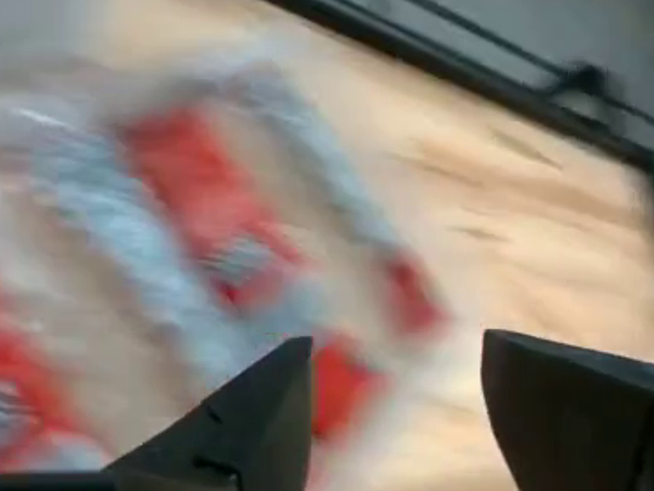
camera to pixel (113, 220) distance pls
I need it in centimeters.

26.2 centimeters.

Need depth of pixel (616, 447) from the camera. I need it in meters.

0.061 meters.

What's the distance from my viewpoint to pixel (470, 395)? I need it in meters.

0.371 meters.

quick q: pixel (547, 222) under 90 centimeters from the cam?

Yes.

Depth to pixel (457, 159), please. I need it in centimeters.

48.6 centimeters.

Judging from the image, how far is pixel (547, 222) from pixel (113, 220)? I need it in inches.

16.2 inches.

